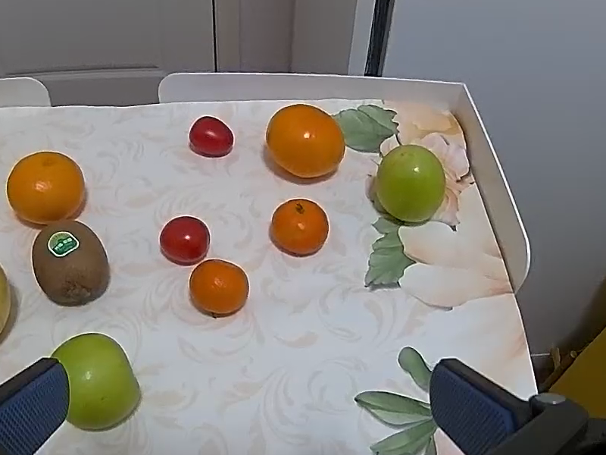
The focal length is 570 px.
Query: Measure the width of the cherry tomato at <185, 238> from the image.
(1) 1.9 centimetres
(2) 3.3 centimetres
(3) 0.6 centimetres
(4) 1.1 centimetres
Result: (2)
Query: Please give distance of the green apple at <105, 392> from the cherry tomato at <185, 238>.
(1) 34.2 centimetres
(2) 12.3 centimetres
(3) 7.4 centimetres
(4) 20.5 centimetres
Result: (2)
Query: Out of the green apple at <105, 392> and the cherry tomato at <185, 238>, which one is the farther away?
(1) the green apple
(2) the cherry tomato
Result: (2)
